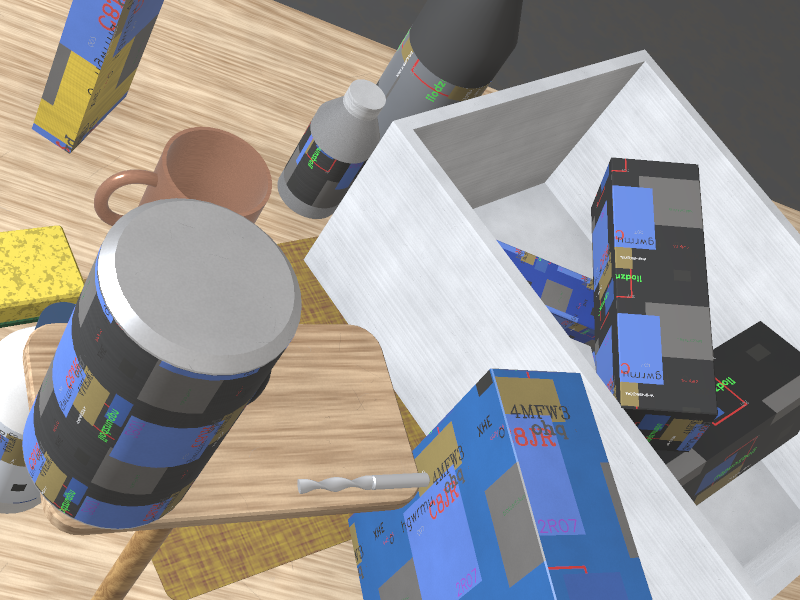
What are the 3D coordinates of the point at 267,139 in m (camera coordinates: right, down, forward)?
(-0.112, -0.135, 1.041)

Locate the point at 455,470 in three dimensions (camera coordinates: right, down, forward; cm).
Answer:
(3.3, 10.2, 73.9)

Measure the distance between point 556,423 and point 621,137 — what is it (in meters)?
0.442

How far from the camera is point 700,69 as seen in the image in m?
2.592

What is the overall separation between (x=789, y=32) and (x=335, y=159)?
2.178 meters

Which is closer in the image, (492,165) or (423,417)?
(423,417)

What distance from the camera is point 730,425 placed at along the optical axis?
0.897 metres

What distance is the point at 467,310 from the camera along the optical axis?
0.862m

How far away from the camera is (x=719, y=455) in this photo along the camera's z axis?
88.2 centimetres

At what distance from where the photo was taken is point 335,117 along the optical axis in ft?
3.093

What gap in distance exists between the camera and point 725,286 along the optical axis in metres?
1.050

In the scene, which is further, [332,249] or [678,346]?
[332,249]

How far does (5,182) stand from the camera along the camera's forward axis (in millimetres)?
900

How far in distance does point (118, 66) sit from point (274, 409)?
48.0cm

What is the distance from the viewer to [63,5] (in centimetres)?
102.5

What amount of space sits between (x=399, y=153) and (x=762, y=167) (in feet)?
5.863

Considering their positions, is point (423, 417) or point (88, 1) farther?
point (423, 417)
